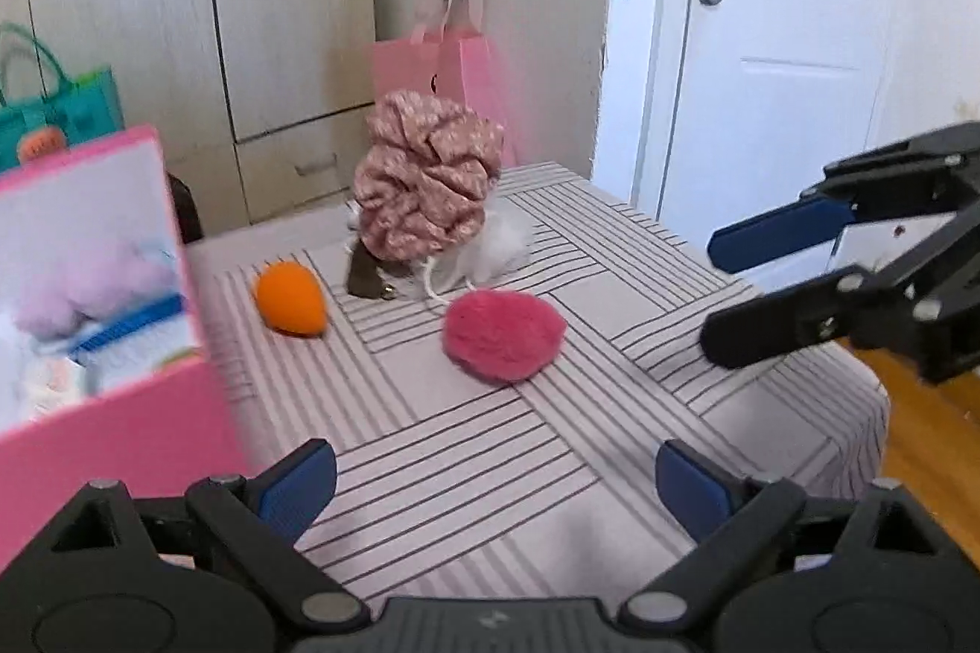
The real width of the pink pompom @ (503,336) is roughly 0.064 meters.
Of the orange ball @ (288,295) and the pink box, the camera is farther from the orange ball.
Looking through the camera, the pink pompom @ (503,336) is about 0.287 meters away.
